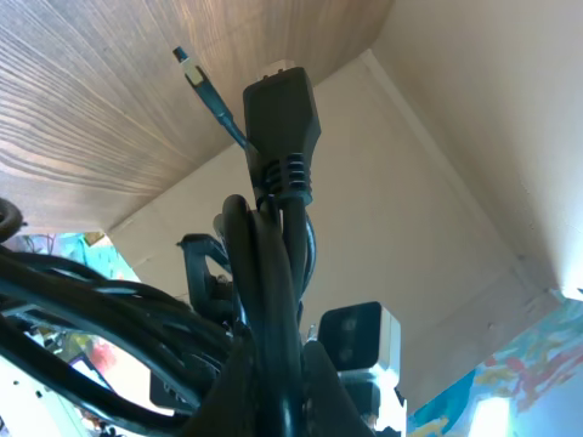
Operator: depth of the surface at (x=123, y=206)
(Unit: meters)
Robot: 0.848 m from the camera.
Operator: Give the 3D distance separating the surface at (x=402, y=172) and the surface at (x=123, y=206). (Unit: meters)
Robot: Estimated: 0.656 m.
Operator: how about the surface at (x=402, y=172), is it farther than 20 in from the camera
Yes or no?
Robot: Yes.
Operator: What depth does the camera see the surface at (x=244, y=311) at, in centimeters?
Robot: Around 8.9 cm.
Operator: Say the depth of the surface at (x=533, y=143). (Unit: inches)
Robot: I'd say 26.9 in.
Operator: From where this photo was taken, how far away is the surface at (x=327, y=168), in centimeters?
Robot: It's about 96.4 cm away.
